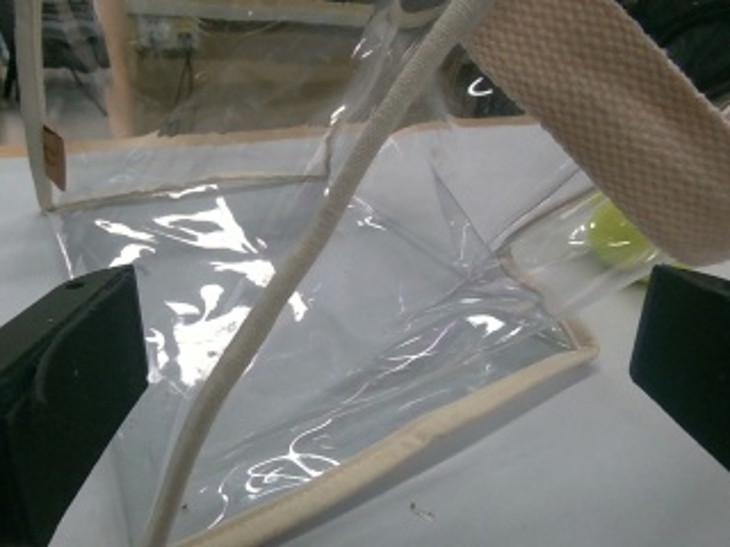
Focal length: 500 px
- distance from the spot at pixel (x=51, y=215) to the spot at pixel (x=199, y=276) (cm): 11.1
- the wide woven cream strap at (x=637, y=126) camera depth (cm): 8.8
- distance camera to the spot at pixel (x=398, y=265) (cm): 29.0
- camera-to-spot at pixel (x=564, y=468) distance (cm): 18.1
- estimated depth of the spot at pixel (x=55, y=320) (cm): 6.6
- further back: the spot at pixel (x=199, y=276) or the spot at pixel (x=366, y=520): spot at pixel (x=199, y=276)
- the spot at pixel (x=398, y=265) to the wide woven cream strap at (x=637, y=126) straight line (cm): 20.4
